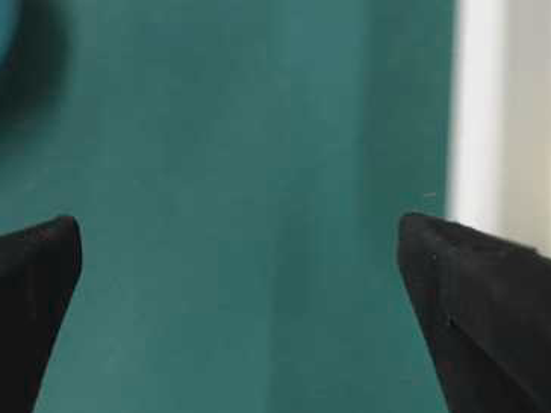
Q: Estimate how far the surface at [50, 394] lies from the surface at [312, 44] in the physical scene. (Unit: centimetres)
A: 11.1
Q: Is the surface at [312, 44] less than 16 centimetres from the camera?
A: No
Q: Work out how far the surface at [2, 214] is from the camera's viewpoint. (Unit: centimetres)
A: 23.5
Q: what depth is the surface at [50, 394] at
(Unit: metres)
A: 0.229
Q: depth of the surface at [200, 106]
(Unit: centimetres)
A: 25.1
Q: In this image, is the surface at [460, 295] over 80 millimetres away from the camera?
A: Yes
